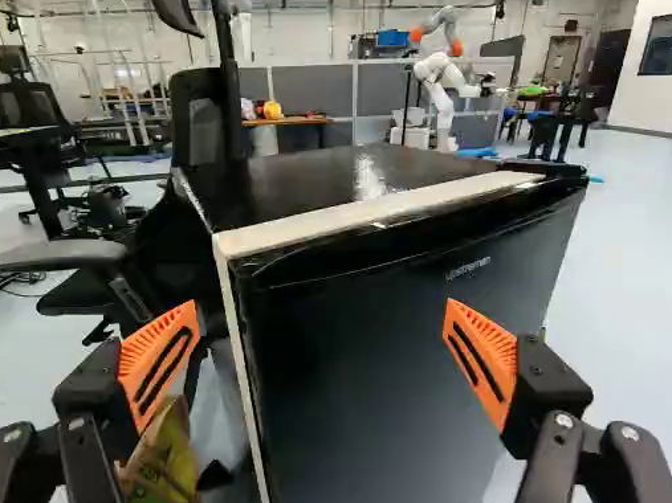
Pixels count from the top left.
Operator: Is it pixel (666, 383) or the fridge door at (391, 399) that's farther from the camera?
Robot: pixel (666, 383)
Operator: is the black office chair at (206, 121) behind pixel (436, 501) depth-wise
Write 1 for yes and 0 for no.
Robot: 1
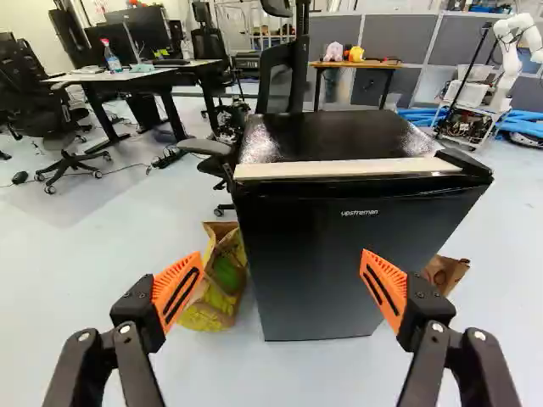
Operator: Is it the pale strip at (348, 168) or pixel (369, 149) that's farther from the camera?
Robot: pixel (369, 149)
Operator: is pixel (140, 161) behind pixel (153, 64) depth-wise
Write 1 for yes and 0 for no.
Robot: 1
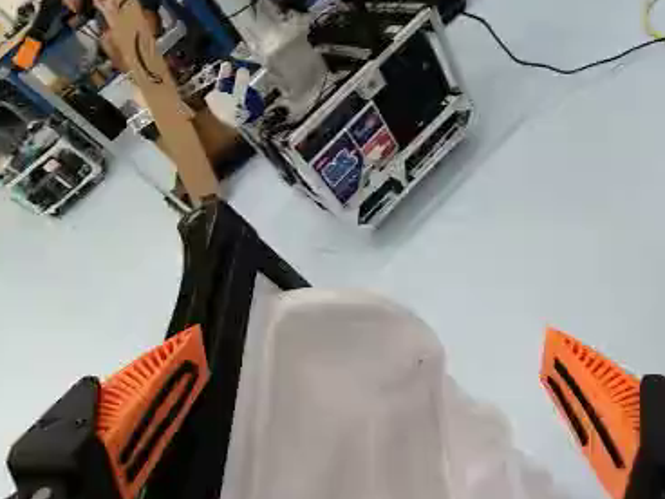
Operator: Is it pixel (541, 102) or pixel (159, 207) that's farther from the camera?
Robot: pixel (159, 207)
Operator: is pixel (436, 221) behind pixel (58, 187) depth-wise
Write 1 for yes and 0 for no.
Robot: 0
